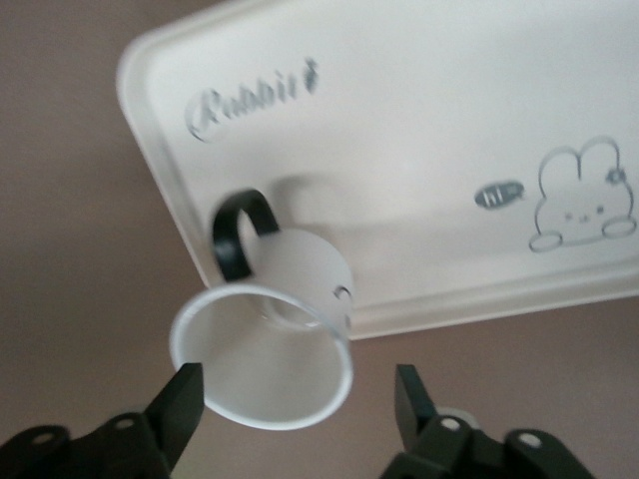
The TCP must translate sideways to align with the cup, by three centimetres left.
Aligning the claw with the tray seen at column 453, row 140 in the tool frame takes eight centimetres right and twelve centimetres up.
Looking down the gripper's axis, the fingertips are behind the cup by ten centimetres.
The approach-axis offset between the TCP and the tray is seven centimetres.
